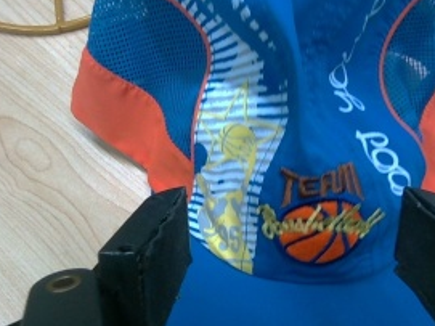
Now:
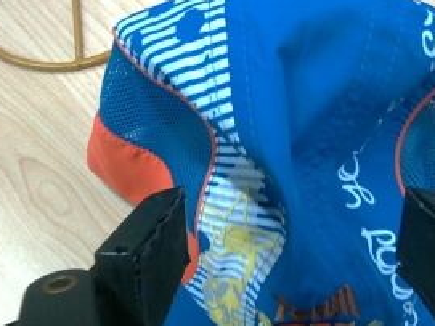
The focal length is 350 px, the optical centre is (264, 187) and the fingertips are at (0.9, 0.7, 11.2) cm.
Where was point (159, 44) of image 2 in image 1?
out of view
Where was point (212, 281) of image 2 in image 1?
[209, 200]
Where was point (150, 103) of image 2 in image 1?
[141, 24]
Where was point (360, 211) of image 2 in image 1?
[352, 115]
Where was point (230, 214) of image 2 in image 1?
[229, 111]
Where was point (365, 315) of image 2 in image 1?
[369, 201]
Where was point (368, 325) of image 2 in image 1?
[372, 214]
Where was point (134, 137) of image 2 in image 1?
[123, 71]
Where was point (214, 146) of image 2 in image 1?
[209, 56]
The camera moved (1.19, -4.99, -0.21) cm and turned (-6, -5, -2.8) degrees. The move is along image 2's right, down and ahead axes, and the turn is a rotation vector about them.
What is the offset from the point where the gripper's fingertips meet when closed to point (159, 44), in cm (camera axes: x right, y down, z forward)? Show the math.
In image 1: out of view, so can't triangulate
Depth ≈ 12.2 cm
Right of the camera = (x - centre x) × depth / focal length = (159 - 264) × 12.2 / 350 = -3.7 cm
Down from the camera = (y - centre y) × depth / focal length = (44 - 187) × 12.2 / 350 = -5.0 cm
From the fingertips = (right, down, depth) - fingertips = (-3.7, -5.0, 12.2) - (0.9, 0.7, 11.2) = (-4.6, -5.7, 1.0) cm
Is that point where the fingertips would close? no
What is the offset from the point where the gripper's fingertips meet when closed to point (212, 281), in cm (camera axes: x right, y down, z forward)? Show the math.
In image 1: (209, 200)
Lens distortion: small
Corrected for the turn = (209, 200) rotated by (6, 5, 2.8) degrees = (240, 161)
Parallax in y = 161 - 281 = -120 px
Pixels from centre = 161 - 187 = -26 px
Depth = (focal length × move down - pixels from centre × move ahead) / parallax = (350 × (-4.99) - (-26) × (-0.21)) / (-120) = (-1746.5 - 5.46) / (-120) = -1751.96 / (-120) = 14.6 cm
Right of the camera = (x - centre x) × depth / focal length = (212 - 264) × 14.6 / 350 = -2.2 cm
Down from the camera = (y - centre y) × depth / focal length = (281 - 187) × 14.6 / 350 = 3.9 cm
From the fingertips = (right, down, depth) - fingertips = (-2.2, 3.9, 14.6) - (0.9, 0.7, 11.2) = (-3.1, 3.2, 3.4) cm
Is that point where the fingertips would close? no
